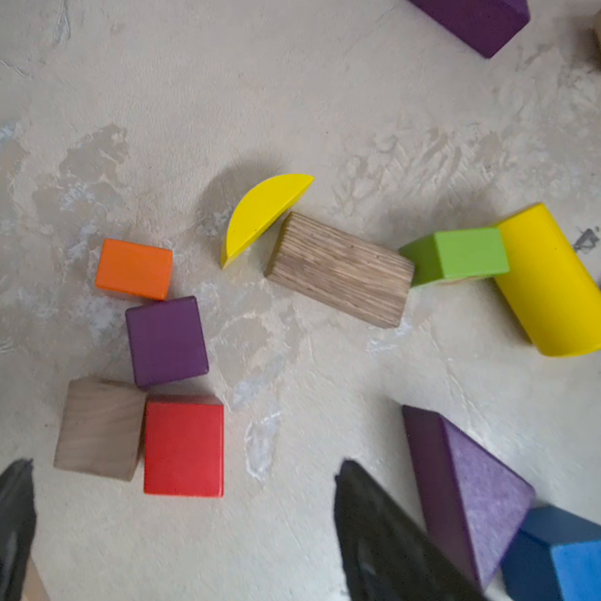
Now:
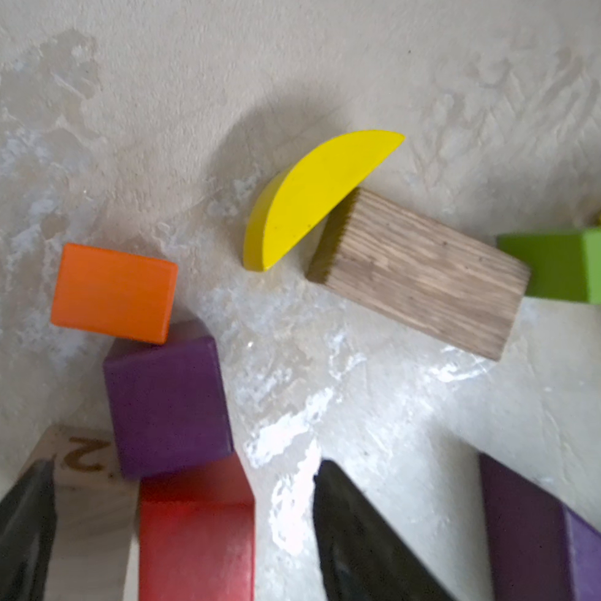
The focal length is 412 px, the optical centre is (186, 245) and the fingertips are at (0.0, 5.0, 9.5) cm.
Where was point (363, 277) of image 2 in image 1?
[298, 268]
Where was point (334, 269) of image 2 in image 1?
[278, 263]
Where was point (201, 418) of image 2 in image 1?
[188, 347]
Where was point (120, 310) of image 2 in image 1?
[137, 278]
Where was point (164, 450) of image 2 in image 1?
[163, 367]
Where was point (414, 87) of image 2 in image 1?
[332, 153]
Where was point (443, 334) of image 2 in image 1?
[356, 307]
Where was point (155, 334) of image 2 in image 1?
[159, 293]
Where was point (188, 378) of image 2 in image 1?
[180, 319]
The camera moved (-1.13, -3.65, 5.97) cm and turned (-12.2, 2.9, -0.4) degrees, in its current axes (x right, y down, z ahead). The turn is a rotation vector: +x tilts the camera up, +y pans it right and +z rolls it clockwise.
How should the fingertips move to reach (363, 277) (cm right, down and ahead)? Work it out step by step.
In image 1: (298, 268)
Lens distortion: small
Corrected for the turn = (298, 268) rotated by (12.2, -2.9, 0.4) degrees = (277, 181)
Parallax in y = 181 - 277 = -96 px
Pixels from centre = 181 - 245 = -64 px
Depth = (focal length * move down - pixels from centre * move ahead) / parallax = (412 * (-3.65) - (-64) * 5.97) / (-96) = (-1503.8 - (-382.08)) / (-96) = -1121.72 / (-96) = 11.7 cm
Right of the camera = (x - centre x) * depth / focal length = (363 - 186) * 11.7 / 412 = 5.0 cm
Down from the camera = (y - centre y) * depth / focal length = (277 - 245) * 11.7 / 412 = 0.9 cm
From the fingertips = (right, down, depth) - fingertips = (5.0, 0.9, 11.7) - (0.0, 5.0, 9.5) = (5.0, -4.1, 2.2) cm
Between the fingers? no
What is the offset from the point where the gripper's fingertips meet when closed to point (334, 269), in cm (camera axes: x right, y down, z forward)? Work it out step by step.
In image 1: (278, 263)
Lens distortion: small
Corrected for the turn = (278, 263) rotated by (12.2, -2.9, 0.4) degrees = (258, 175)
Parallax in y = 175 - 269 = -94 px
Pixels from centre = 175 - 245 = -70 px
Depth = (focal length * move down - pixels from centre * move ahead) / parallax = (412 * (-3.65) - (-70) * 5.97) / (-94) = (-1503.8 - (-417.9)) / (-94) = -1085.9 / (-94) = 11.6 cm
Right of the camera = (x - centre x) * depth / focal length = (334 - 186) * 11.6 / 412 = 4.2 cm
Down from the camera = (y - centre y) * depth / focal length = (269 - 245) * 11.6 / 412 = 0.7 cm
From the fingertips = (right, down, depth) - fingertips = (4.2, 0.7, 11.6) - (0.0, 5.0, 9.5) = (4.2, -4.3, 2.1) cm
Between the fingers? no
